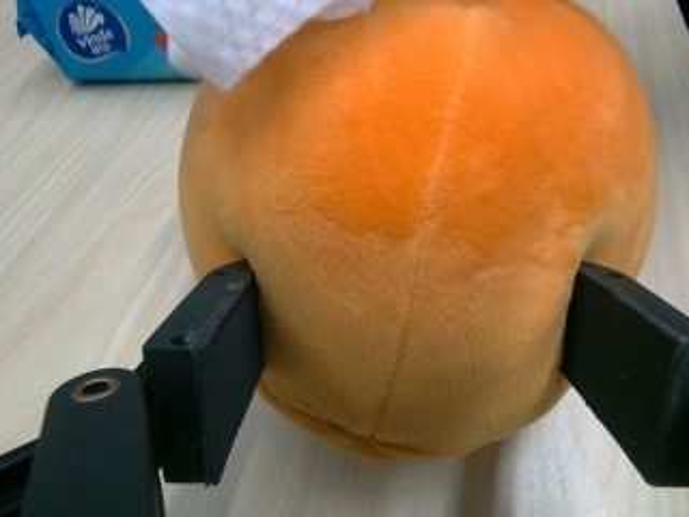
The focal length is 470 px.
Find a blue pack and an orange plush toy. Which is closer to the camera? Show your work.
Blue pack: at (91, 37), depth ≈ 23.4 cm
Orange plush toy: at (420, 216), depth ≈ 7.3 cm
Compare the depths: 7.3 < 23.4
Closer: orange plush toy
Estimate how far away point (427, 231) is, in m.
0.073
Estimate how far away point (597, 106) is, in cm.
8.2
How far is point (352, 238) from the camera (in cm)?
7.5
